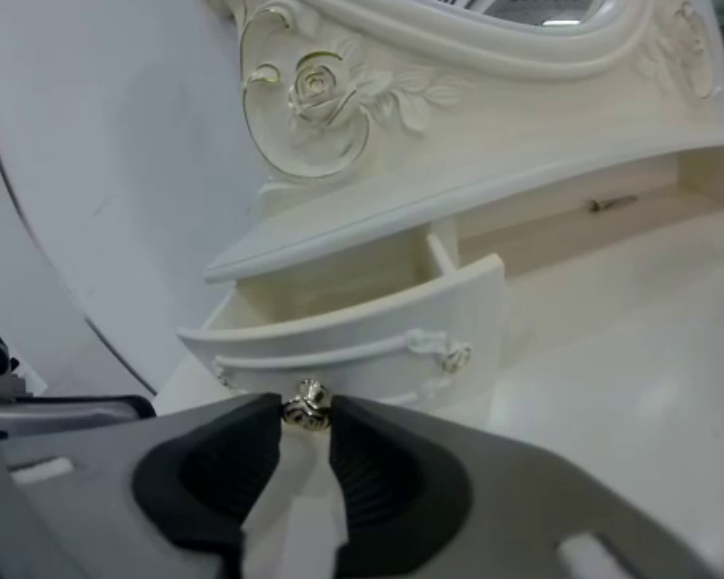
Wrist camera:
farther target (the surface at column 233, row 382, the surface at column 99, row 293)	the surface at column 99, row 293
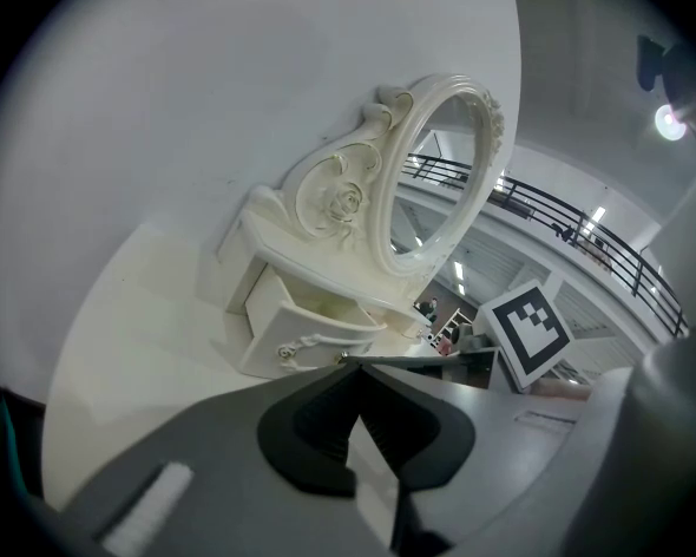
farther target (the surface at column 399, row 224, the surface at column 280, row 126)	the surface at column 399, row 224
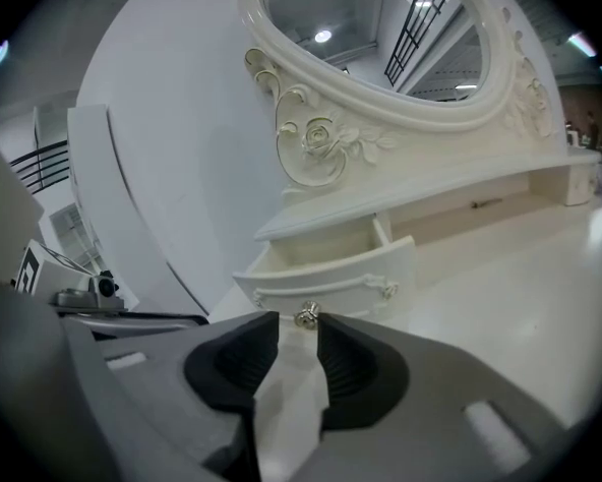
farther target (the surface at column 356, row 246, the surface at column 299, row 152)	the surface at column 299, row 152
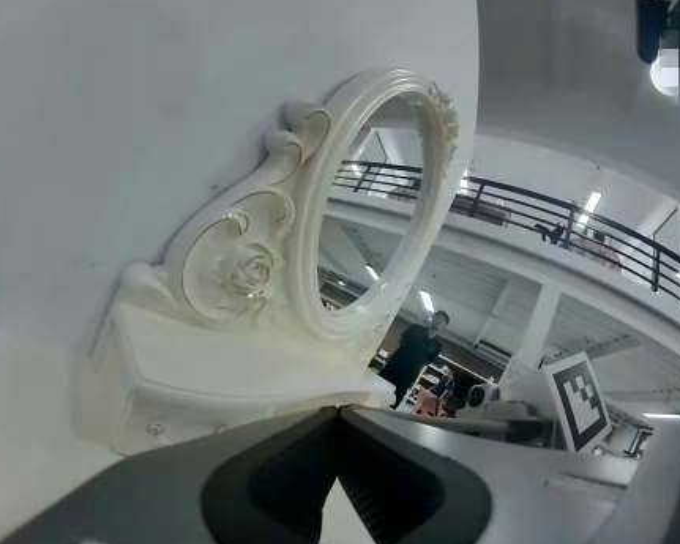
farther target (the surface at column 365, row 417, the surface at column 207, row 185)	the surface at column 207, row 185
